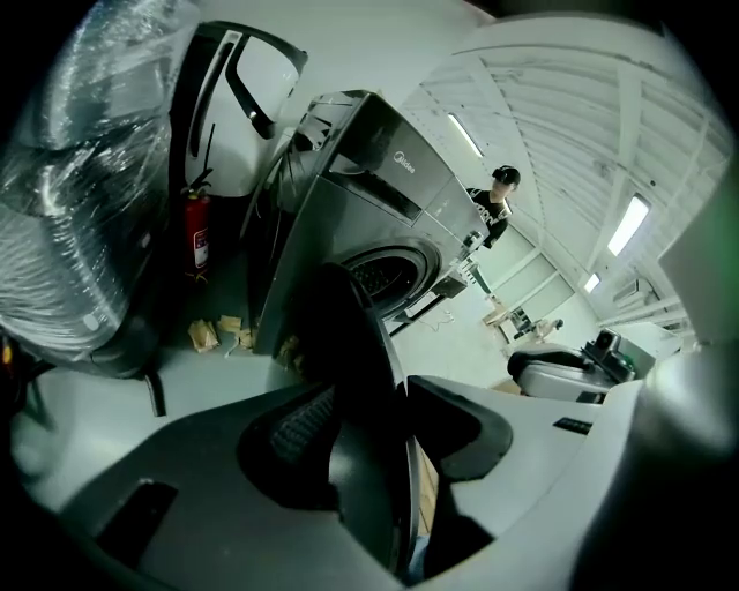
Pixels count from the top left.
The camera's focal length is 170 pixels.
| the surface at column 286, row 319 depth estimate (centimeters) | 44.7 |
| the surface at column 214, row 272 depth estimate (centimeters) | 65.8 |
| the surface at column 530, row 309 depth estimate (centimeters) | 377.3 |
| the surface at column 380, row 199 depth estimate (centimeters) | 26.8 |
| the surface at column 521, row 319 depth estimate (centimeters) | 391.2 |
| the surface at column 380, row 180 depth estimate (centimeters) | 24.2 |
